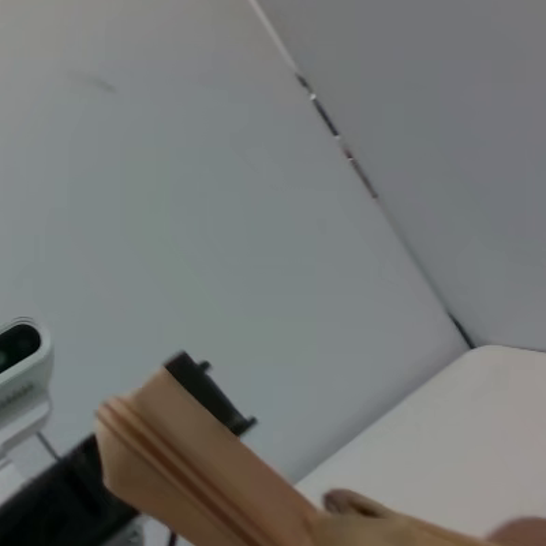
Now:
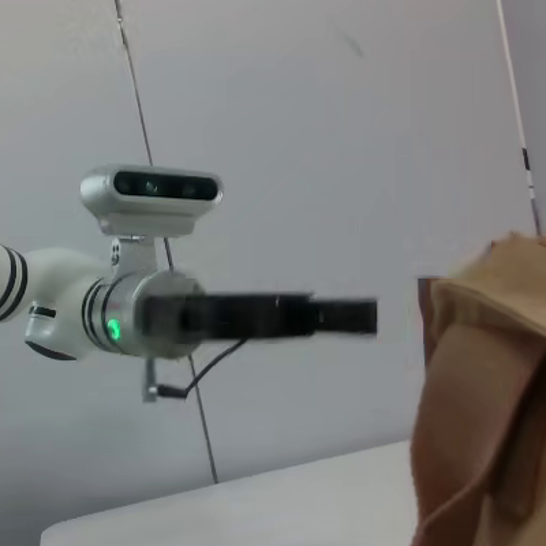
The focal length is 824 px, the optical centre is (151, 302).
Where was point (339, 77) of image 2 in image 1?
[95, 119]
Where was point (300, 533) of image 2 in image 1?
out of view
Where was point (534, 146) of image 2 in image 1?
[324, 103]
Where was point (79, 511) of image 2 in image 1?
out of view
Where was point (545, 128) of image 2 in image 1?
[326, 83]
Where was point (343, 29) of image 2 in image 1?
[76, 68]
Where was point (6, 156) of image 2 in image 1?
out of view
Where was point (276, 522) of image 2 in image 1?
out of view
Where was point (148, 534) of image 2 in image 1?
out of view
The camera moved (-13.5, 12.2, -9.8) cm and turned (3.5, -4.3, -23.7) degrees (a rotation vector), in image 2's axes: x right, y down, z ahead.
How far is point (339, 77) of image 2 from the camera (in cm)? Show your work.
Match in image 1: (95, 119)
Lens distortion: small
Corrected for the turn = (95, 119) rotated by (-3.5, 4.3, 23.7) degrees = (223, 175)
Parallax in x = 223 − 339 = -116 px
Pixels from centre = 223 − 151 = 72 px
Depth = (focal length × move right − pixels from centre × move ahead) / parallax = (824 × (-13.5) − 72 × (-9.8)) / (-116) = (-11124 − (-705.6)) / (-116) = -10418.4 / (-116) = 89.8 cm
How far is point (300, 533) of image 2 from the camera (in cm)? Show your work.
Match in image 1: out of view, so can't triangulate
Estimated depth ≈ 70.7 cm
